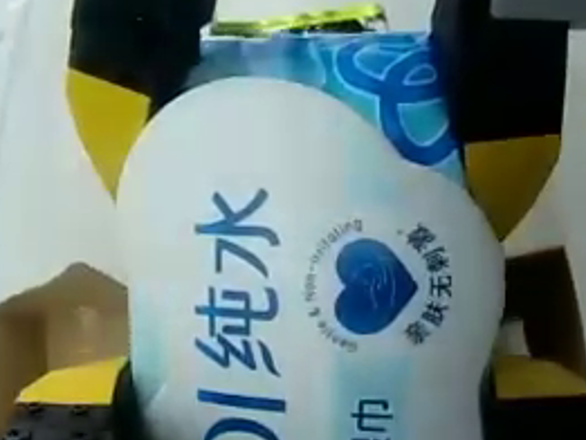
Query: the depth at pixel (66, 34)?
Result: 34.5cm.
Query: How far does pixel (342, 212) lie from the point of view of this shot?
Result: 8.4cm.
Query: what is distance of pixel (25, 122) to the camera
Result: 33.4cm.
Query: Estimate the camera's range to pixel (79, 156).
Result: 31.4cm.
